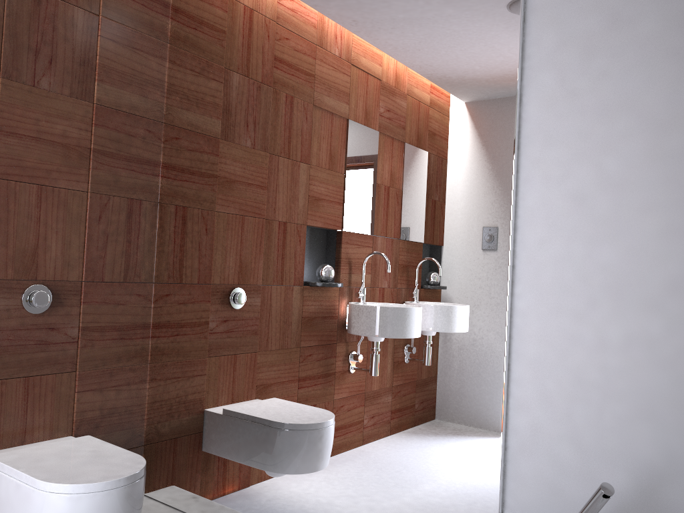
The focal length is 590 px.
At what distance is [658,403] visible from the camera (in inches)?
50.9

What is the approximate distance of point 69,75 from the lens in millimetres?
2039

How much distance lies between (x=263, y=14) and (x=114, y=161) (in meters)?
0.76

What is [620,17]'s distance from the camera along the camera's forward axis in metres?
1.38

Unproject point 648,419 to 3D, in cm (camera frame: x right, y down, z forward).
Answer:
(68, 36, 130)

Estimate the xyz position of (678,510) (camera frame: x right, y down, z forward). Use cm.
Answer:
(72, 54, 126)

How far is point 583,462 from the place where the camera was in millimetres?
1379

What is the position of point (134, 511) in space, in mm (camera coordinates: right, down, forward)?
(-589, 726, 1683)

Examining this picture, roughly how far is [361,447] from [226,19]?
157 cm

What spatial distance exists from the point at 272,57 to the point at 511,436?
1.41m

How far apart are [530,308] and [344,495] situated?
79 centimetres

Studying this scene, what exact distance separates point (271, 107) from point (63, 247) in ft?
2.83

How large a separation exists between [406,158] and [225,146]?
0.76 meters

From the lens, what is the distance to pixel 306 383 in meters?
1.85

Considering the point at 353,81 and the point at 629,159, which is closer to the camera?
the point at 629,159

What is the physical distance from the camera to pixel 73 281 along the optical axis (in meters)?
2.07

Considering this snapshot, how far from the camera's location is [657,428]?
129 cm

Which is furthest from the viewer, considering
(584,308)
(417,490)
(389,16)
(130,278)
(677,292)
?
(130,278)

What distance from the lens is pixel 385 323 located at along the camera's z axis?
1693mm

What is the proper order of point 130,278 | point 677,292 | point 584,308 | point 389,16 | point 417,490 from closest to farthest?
1. point 677,292
2. point 584,308
3. point 417,490
4. point 389,16
5. point 130,278

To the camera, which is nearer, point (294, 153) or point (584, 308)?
point (584, 308)

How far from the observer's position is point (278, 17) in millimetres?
2008

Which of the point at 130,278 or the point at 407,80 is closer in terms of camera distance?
the point at 407,80
